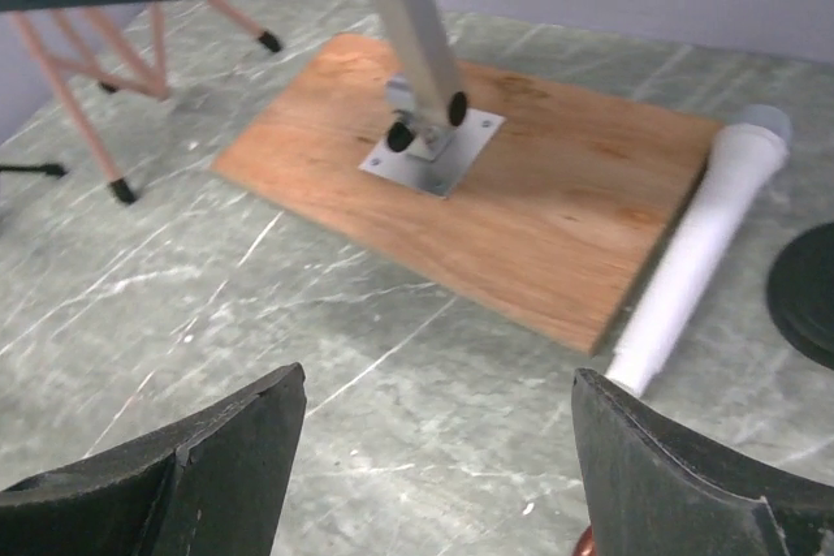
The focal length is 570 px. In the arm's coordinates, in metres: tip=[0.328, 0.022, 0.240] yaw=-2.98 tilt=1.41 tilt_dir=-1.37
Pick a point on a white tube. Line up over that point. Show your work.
White tube: pixel (747, 159)
Going straight down, the gripper lands at: (546, 529)
Offset right in the picture ~ 0.162 m
Offset up in the picture ~ 0.227 m
Picture right, in the arm's axes = (cos(yaw), sin(yaw)) = (cos(-2.98), sin(-2.98)) = (-0.987, -0.161)
Picture up, in the arm's axes = (-sin(yaw), cos(yaw)) = (0.161, -0.987)
Move = offset right * picture right + offset up * picture up = 0.162 * (-0.987, -0.161) + 0.227 * (0.161, -0.987) = (-0.123, -0.250) m
New position = tip + move = (0.328, 0.022) + (-0.123, -0.250) = (0.205, -0.228) m
Distance to move = sqrt((-0.123)**2 + (-0.250)**2) = 0.279 m
Lined up before the move (within 0.02 m)? 0.279 >= 0.02, so no
